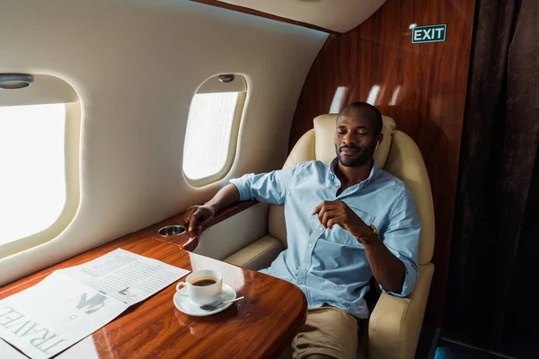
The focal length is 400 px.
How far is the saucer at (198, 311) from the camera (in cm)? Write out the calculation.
Opposite edges: (173, 304), (236, 294)
Actual size ≈ 19.7 cm
Size in pixels = √((236 − 173)² + (304 − 294)²) = 64 px
Depth = focal length × actual size ÷ size in pixels = 400 × 19.7 ÷ 64 = 123.1 cm
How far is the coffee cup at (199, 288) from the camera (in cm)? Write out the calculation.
Opposite edges: (175, 287), (222, 287)
Actual size ≈ 13.9 cm
Size in pixels = 222 − 175 = 47 px
Depth = focal length × actual size ÷ size in pixels = 400 × 13.9 ÷ 47 = 118.3 cm
